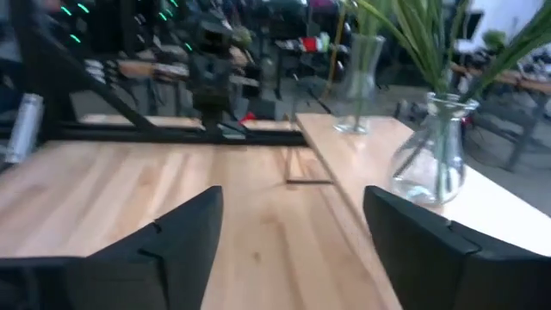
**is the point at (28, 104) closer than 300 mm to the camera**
No.

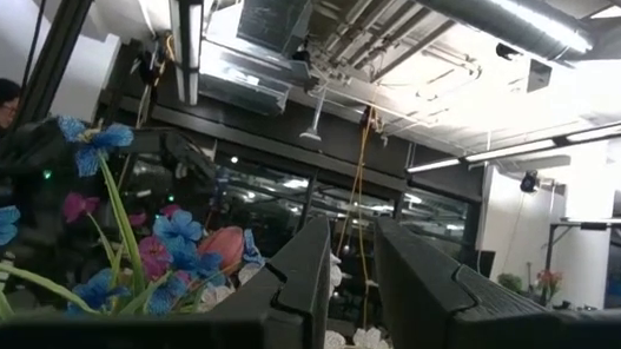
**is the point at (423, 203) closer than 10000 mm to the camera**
Yes.

